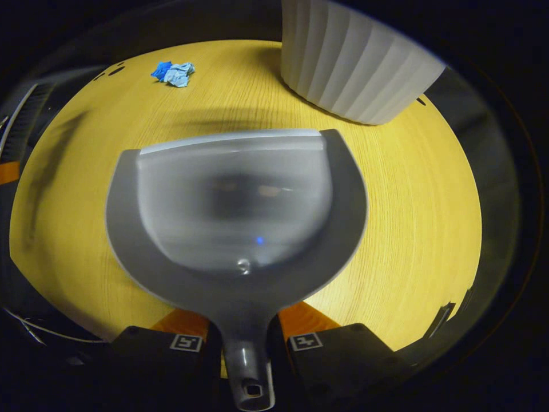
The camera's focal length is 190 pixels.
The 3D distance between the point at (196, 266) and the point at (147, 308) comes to 7.0 cm.
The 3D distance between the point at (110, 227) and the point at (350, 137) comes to 25.0 cm.
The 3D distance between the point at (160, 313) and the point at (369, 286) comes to 19.0 cm.
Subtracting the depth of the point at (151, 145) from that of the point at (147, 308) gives -3.3 cm.
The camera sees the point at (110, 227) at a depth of 9.6 cm.
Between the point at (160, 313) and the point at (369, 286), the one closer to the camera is the point at (160, 313).
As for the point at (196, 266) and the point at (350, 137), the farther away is the point at (350, 137).
